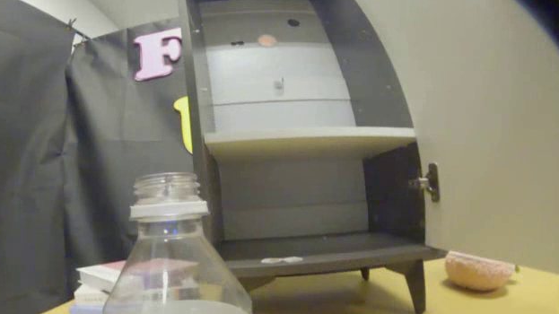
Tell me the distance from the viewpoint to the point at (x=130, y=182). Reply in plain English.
Estimated at 977 millimetres.
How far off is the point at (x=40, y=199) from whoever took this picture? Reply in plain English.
The point at (x=40, y=199) sits about 768 millimetres away.
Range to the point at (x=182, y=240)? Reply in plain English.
Looks like 97 millimetres.
